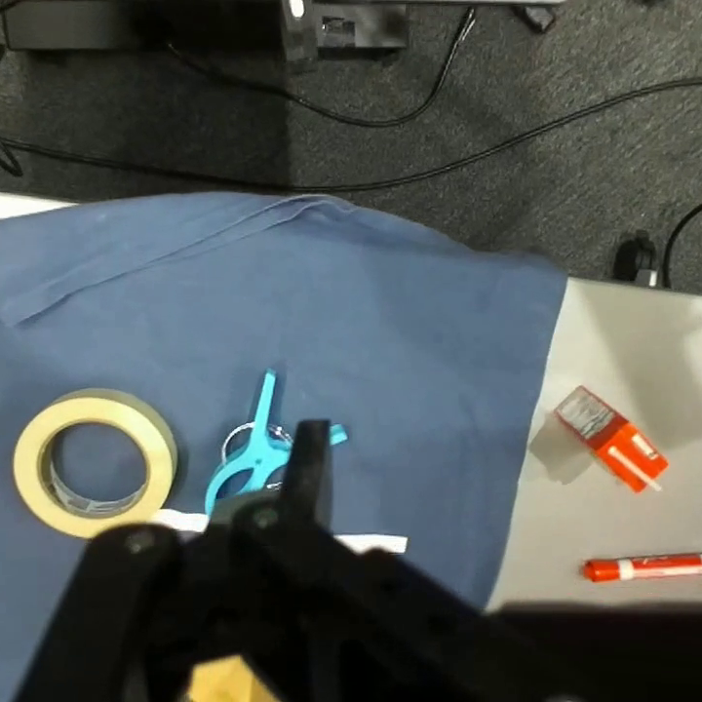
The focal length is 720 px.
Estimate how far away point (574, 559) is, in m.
0.62
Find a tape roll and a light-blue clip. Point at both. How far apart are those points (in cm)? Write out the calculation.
Tape roll: pixel (74, 515), depth ~ 54.7 cm
Light-blue clip: pixel (260, 456), depth ~ 55.0 cm
Offset in the image plane ~ 14.8 cm
Depth offset = 55.0 - 54.7 = 0.3 cm
Straight-line distance = sqrt(offset in the image plane**2 + depth offset**2) = sqrt(14.8**2 + 0.3**2) = 14.8 cm
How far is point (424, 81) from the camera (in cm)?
120.5
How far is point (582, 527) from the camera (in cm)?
61.4
